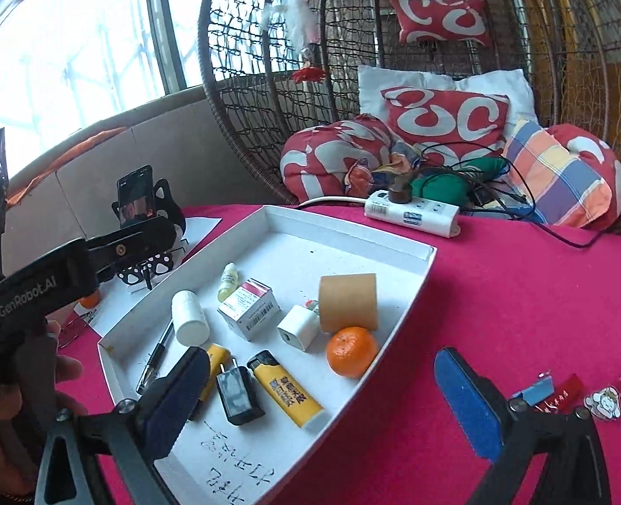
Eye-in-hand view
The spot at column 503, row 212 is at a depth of three hundred forty-three millimetres.
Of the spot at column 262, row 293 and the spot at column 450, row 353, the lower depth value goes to the spot at column 450, row 353.
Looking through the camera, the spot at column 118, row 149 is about four hundred twenty-one millimetres away.
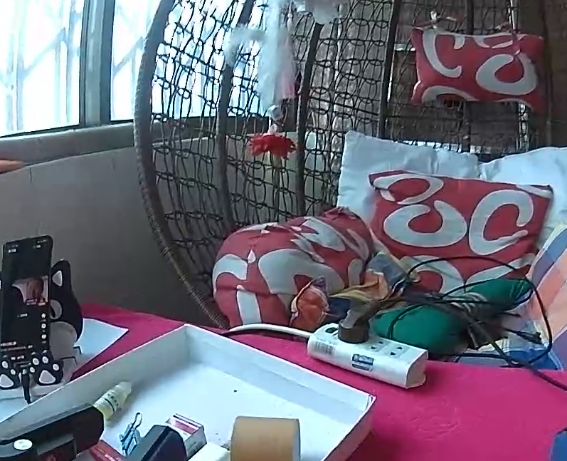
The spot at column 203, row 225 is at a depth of seven hundred twenty-eight millimetres.
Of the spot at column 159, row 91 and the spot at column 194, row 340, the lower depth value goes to the spot at column 194, row 340.
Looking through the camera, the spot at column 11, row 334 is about four hundred thirty-three millimetres away.
